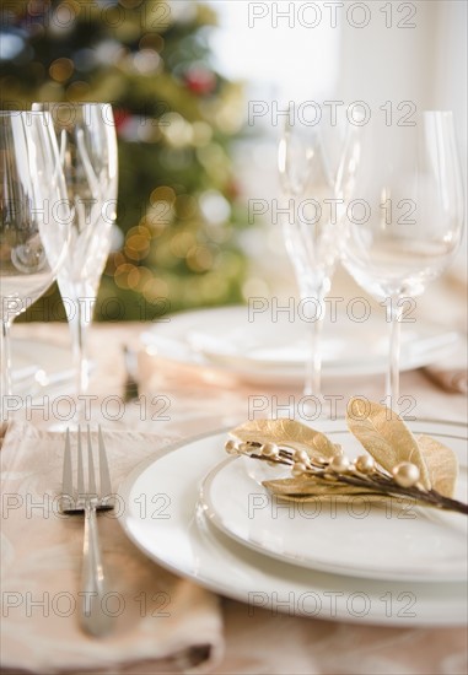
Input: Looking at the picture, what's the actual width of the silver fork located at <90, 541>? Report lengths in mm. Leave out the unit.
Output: 27
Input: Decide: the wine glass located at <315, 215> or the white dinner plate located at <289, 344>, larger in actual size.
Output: white dinner plate
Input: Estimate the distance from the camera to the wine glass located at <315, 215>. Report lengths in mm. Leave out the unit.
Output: 1133
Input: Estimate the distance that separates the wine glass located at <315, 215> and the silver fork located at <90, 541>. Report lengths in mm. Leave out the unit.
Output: 422
